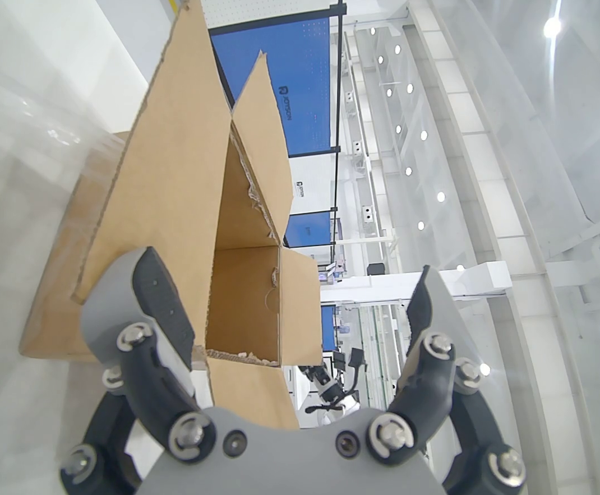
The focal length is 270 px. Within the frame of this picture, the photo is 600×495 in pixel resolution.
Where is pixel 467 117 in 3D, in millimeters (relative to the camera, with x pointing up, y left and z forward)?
(2394, -3082, 4923)

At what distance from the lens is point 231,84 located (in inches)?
94.79

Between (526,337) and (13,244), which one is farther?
(526,337)

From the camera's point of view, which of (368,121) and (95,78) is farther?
(368,121)

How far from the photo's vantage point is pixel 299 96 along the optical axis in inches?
99.53

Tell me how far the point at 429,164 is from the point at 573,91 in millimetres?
2620

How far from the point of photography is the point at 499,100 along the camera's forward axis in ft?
14.769

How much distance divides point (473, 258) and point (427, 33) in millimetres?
4751

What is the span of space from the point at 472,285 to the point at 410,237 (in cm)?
201.3

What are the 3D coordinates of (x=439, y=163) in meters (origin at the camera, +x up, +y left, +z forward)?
(1.706, -2.855, 5.532)

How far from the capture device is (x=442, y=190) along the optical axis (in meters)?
5.483

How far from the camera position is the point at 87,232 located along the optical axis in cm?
23.2

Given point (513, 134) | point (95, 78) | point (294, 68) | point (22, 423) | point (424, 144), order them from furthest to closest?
point (424, 144), point (513, 134), point (294, 68), point (95, 78), point (22, 423)

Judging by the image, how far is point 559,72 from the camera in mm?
3452

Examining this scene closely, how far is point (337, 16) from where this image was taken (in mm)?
1931

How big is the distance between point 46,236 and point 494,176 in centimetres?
573.1

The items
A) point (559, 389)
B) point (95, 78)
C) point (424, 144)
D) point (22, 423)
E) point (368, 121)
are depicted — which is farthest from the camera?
point (368, 121)

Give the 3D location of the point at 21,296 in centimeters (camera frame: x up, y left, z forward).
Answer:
(-4.0, 22.8, 20.0)

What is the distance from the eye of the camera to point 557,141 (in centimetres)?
366.8

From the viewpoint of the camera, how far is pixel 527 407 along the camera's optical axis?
3972 mm

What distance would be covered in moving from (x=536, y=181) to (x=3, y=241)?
5565 mm

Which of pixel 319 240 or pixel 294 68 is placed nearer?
pixel 294 68

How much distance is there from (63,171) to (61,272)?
0.344 feet
